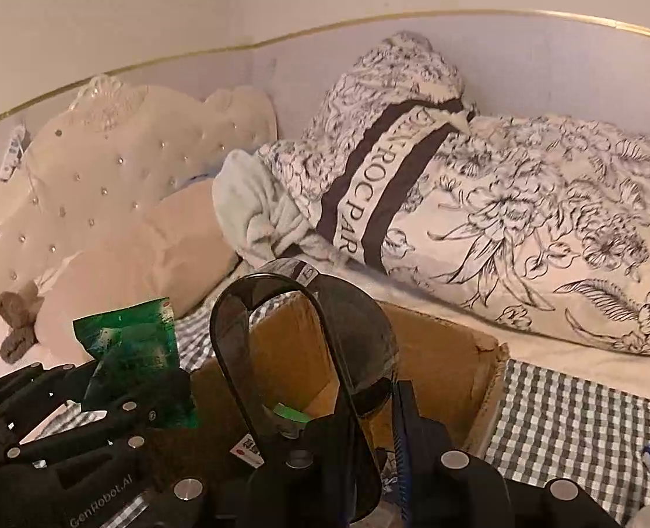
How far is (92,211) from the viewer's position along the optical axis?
3.570 ft

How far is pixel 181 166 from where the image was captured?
1.337 metres

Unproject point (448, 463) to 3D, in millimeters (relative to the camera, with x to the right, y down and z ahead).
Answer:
(28, 46, 70)

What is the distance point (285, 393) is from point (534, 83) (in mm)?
1123

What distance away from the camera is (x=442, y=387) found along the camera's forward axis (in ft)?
1.094

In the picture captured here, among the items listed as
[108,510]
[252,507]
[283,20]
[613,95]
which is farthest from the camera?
[283,20]

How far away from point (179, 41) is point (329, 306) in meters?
1.676

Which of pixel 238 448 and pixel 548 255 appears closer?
pixel 238 448

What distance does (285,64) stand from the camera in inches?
58.80

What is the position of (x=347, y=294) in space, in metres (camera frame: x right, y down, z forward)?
(0.008, 0.011, 0.125)

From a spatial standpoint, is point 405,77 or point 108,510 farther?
point 405,77

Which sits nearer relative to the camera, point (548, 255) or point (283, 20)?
point (548, 255)

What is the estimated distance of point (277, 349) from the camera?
0.371 m

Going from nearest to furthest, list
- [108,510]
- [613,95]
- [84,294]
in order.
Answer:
[108,510] < [84,294] < [613,95]

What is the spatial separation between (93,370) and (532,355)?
49.9 centimetres

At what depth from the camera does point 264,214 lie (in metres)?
0.747

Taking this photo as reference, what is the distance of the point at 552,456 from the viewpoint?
0.292 m

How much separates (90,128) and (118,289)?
881 mm

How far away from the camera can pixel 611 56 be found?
676 millimetres

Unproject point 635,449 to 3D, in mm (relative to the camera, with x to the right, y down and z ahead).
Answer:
(353, 209, 256)

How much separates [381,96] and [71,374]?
70.9cm

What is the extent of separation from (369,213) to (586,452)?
44.7 cm

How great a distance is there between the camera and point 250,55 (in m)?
1.563
